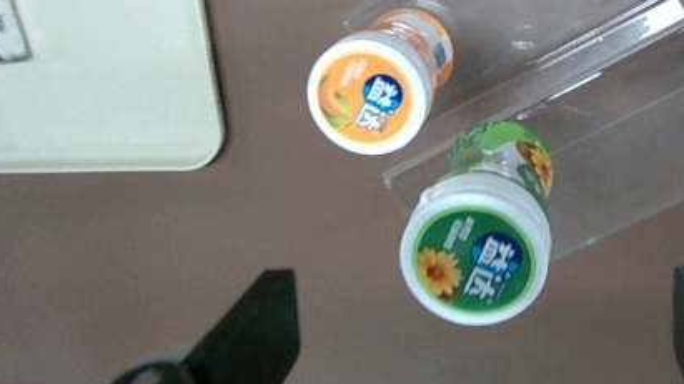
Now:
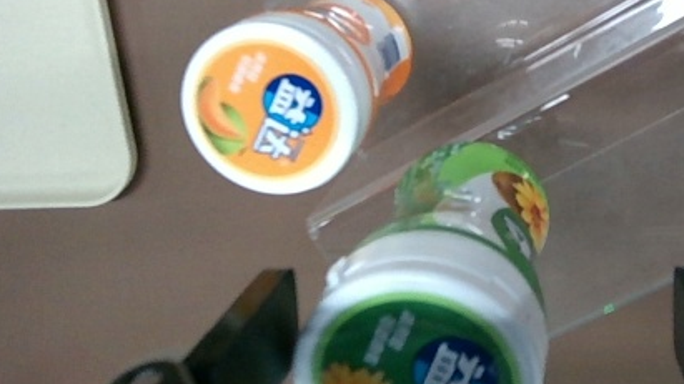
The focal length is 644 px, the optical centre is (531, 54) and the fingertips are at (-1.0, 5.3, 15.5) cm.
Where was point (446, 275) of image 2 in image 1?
[492, 197]
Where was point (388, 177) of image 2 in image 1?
[440, 145]
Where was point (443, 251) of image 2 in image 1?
[489, 184]
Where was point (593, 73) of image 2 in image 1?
[586, 74]
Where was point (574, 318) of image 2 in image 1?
[569, 246]
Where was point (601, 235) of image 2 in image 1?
[589, 187]
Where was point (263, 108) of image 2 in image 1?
[363, 97]
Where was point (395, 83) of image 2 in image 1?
[443, 78]
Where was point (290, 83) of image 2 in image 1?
[381, 80]
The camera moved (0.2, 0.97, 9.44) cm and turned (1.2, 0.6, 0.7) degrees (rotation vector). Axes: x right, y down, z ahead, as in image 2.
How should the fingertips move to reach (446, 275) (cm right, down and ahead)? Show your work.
In image 1: (492, 197)
Lens distortion: small
With the camera's turn undone = (492, 197) rotated by (-1.2, -0.6, -0.7) degrees = (487, 212)
Shift in y = 212 - 275 = -63 px
Pixels from centre = 212 - 54 = 158 px
Depth = (focal length * move down - pixels from centre * move ahead) / shift = (644 * 0.97 - 158 * 9.44) / (-63) = (624.68 - 1491.52) / (-63) = -866.84 / (-63) = 13.8 cm
Right of the camera = (x - centre x) * depth / focal length = (446 - 531) * 13.8 / 644 = -1.8 cm
Down from the camera = (y - centre y) * depth / focal length = (275 - 54) * 13.8 / 644 = 4.7 cm
Offset = (right, down, depth) - fingertips = (-1.8, 4.7, 13.8) - (-1.0, 5.3, 15.5) = (-0.8, -0.6, -1.7) cm
Between the fingers? yes
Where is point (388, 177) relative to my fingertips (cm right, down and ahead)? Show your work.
In image 1: (440, 145)
Lens distortion: small
With the camera's turn undone = (440, 145) rotated by (-1.2, -0.6, -0.7) degrees = (434, 160)
Shift in x = 434 - 388 = 46 px
Pixels from centre = 434 - 531 = -97 px
Depth = (focal length * move right - pixels from centre * move ahead) / shift = (644 * 0.2 - (-97) * 9.44) / 46 = (128.8 - (-915.68)) / 46 = 1044.48 / 46 = 22.7 cm
Right of the camera = (x - centre x) * depth / focal length = (388 - 531) * 22.7 / 644 = -5.0 cm
Down from the camera = (y - centre y) * depth / focal length = (177 - 54) * 22.7 / 644 = 4.3 cm
Offset = (right, down, depth) - fingertips = (-5.0, 4.3, 22.7) - (-1.0, 5.3, 15.5) = (-4.0, -1.0, 7.2) cm
Between the fingers? no
